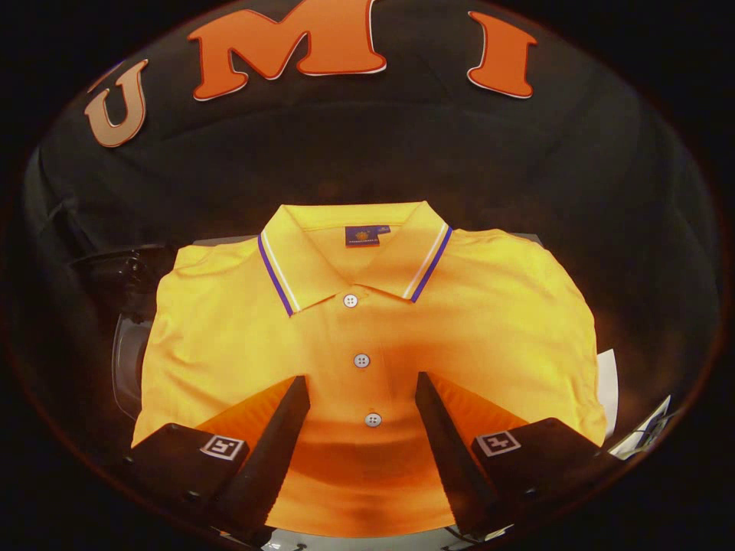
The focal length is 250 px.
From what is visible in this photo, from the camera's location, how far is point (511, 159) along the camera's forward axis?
0.43 meters

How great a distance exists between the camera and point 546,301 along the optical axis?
0.19 meters

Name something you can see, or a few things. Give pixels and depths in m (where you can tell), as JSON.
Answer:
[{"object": "folded orange polo shirt", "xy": [478, 321], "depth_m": 0.179}, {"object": "card", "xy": [608, 390]}, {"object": "washing machine", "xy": [125, 283]}]

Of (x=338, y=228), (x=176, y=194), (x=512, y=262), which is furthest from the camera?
(x=176, y=194)

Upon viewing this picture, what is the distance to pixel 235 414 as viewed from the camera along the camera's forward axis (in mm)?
91

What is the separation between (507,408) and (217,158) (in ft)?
2.16

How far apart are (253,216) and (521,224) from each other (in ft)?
2.41

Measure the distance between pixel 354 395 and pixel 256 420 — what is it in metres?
0.07

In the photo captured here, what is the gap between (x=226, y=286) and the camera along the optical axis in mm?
201

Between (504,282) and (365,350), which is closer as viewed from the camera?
(365,350)

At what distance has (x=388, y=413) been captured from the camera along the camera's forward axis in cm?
13.7

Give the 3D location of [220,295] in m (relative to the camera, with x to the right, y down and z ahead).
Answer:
(-0.130, 0.019, 0.194)

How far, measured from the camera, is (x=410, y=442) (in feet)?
0.40

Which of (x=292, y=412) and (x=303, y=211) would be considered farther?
(x=303, y=211)

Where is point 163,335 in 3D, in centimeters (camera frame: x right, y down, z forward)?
(-18.6, 6.0, 16.6)

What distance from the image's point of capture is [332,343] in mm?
172

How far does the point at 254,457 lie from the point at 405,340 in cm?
13.3

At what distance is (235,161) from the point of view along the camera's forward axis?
0.44 m
